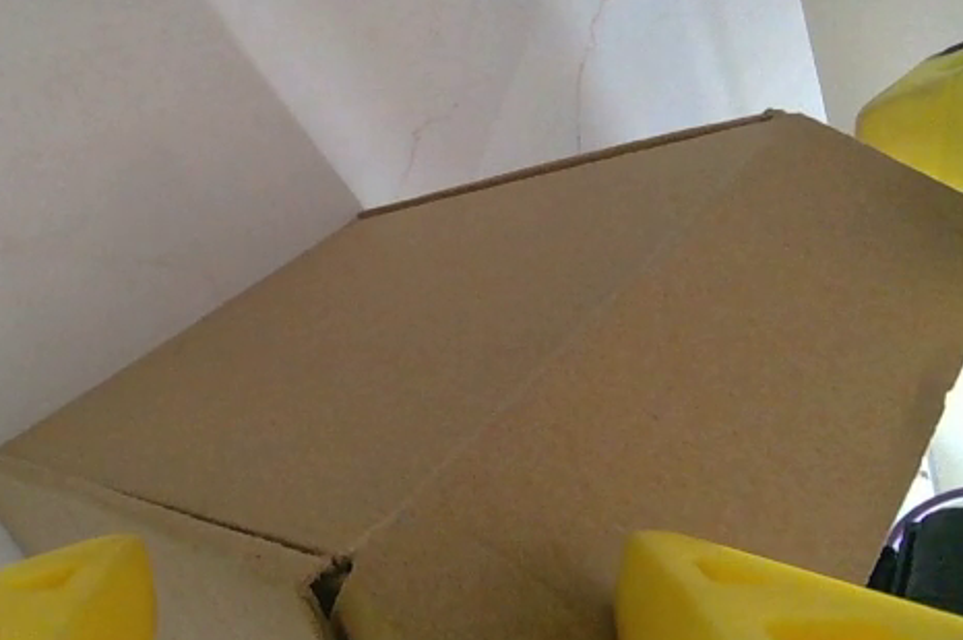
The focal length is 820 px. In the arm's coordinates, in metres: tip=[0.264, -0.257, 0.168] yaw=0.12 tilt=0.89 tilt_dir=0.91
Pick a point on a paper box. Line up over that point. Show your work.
Paper box: at (534, 401)
Spot straight below the gripper: (382, 575)
Offset right in the image ≈ 0.025 m
Offset up in the image ≈ 0.019 m
Image right, in the arm's axes = (cos(yaw), sin(yaw)) = (cos(0.12), sin(0.12)) = (0.993, 0.120)
Image up, in the arm's axes = (-sin(yaw), cos(yaw)) = (-0.120, 0.993)
Move = offset right × image right + offset up × image up = 0.025 × (0.993, 0.120) + 0.019 × (-0.120, 0.993) = (0.023, 0.022) m
Goal = tip + move = (0.264, -0.257) + (0.023, 0.022) = (0.287, -0.235) m
Distance to move = √(0.023² + 0.022²) = 0.032 m
Already lined up (within 0.02 m)? 0.032 ≥ 0.02, so no
